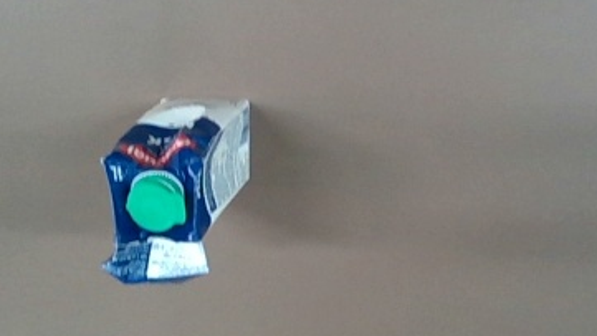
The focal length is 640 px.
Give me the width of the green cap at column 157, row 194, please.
Just about 34 millimetres.

